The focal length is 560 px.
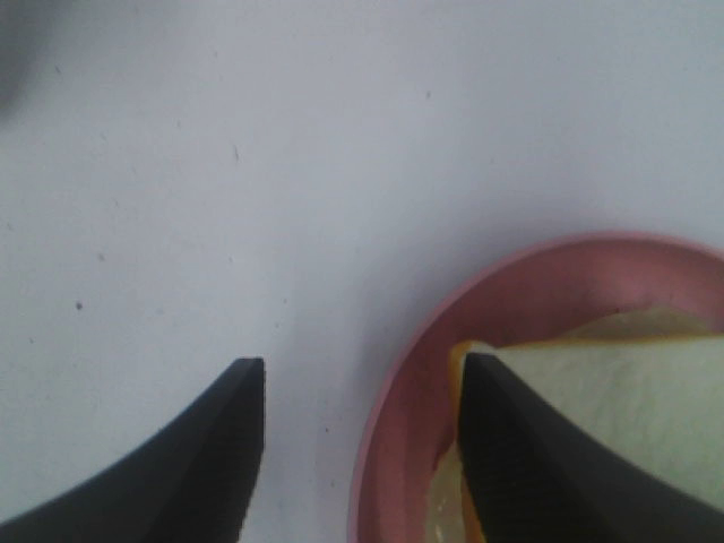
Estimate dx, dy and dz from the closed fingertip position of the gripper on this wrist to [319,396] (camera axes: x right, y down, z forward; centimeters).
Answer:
(-1.7, 2.7, 10.5)

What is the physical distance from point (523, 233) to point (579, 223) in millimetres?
26

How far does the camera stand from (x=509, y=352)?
0.587 feet

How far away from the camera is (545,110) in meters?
0.256

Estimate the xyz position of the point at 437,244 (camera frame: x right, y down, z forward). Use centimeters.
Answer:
(3.2, -0.2, 24.0)

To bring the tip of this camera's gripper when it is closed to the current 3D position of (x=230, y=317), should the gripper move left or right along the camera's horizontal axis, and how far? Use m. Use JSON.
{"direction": "left", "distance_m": 0.053}

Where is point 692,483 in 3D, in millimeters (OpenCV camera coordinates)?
(100, 71, 173)

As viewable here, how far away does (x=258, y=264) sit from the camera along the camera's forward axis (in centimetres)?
23.3

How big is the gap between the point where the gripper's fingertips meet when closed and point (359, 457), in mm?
90

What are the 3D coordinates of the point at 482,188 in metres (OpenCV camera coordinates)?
(0.052, -0.027, 0.247)

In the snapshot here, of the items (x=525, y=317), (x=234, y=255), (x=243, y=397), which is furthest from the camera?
(x=234, y=255)

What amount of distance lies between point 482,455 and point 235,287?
0.147 metres

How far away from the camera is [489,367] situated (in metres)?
0.108

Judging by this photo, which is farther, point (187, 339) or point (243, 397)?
point (187, 339)

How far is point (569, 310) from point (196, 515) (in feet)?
0.556

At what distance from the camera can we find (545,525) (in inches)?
2.96

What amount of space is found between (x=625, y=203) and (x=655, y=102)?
5.2cm

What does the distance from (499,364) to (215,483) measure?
56mm

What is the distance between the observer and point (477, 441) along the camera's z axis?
10.8cm

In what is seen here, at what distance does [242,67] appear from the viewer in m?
0.246

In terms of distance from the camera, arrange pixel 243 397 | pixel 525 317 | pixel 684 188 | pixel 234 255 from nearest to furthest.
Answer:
1. pixel 243 397
2. pixel 525 317
3. pixel 234 255
4. pixel 684 188

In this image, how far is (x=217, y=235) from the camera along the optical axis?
9.18 inches

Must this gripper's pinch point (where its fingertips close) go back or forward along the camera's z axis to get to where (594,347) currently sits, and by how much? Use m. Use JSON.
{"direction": "forward", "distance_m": 0.060}

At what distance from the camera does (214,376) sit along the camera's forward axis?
223 mm

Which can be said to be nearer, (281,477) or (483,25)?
(281,477)

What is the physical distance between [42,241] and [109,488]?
0.186m
